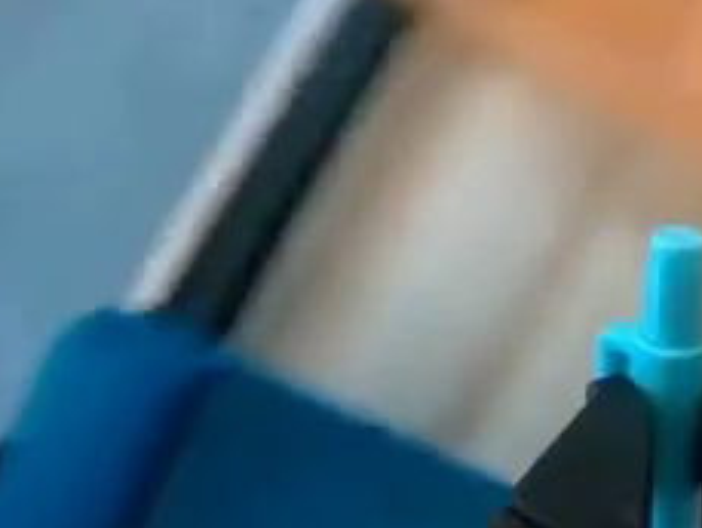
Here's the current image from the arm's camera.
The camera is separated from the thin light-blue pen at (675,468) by 9 centimeters.
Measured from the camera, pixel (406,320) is 33 centimeters away.
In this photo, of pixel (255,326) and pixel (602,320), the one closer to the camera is pixel (602,320).
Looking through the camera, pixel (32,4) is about 146 centimeters away.
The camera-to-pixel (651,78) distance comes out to 31 centimeters.
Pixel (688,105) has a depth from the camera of 30 centimeters.
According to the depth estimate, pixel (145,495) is 35 centimeters from the camera.
